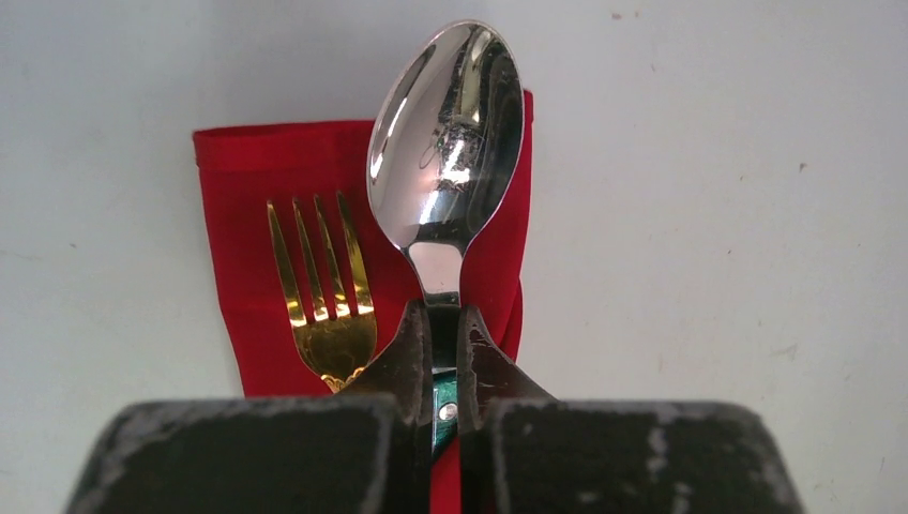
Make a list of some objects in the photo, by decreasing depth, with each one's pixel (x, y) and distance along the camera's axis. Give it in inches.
- gold fork: [338, 349]; 6.0 in
- red cloth napkin: [241, 168]; 5.4 in

